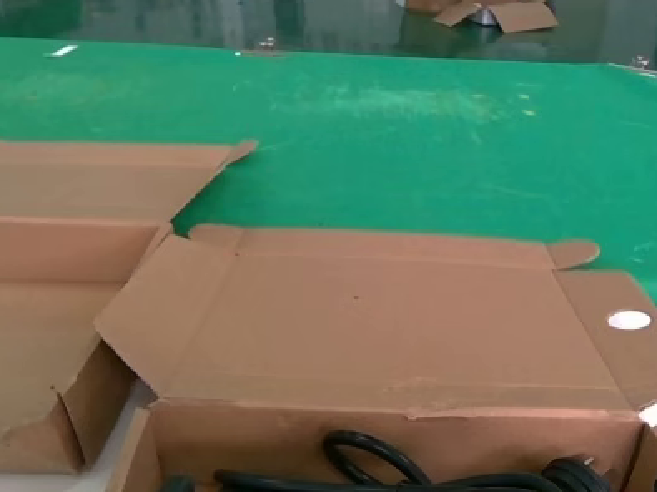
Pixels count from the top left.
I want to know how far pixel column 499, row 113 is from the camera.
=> 29.0 inches
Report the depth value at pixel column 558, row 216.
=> 20.9 inches
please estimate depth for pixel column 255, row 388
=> 13.0 inches
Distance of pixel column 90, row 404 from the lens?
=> 13.7 inches
